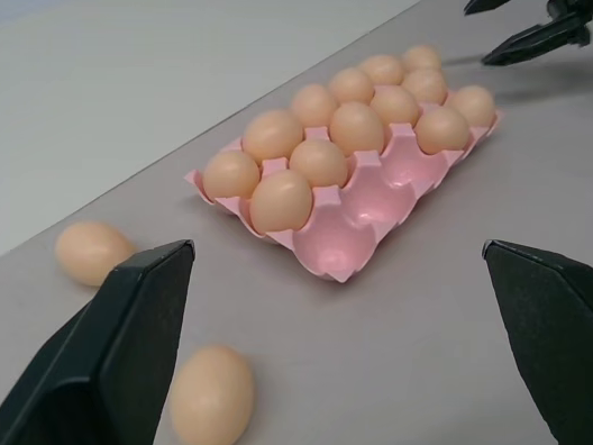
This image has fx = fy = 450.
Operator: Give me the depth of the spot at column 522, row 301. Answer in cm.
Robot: 8.8 centimeters.
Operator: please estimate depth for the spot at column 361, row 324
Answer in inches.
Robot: 9.7 inches.
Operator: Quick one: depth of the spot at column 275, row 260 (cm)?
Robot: 28.5 centimeters.
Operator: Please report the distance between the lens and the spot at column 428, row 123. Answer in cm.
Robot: 32.0 centimeters.
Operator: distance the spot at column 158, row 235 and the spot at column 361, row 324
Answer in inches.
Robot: 5.9 inches.
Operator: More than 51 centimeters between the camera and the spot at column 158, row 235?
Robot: No.
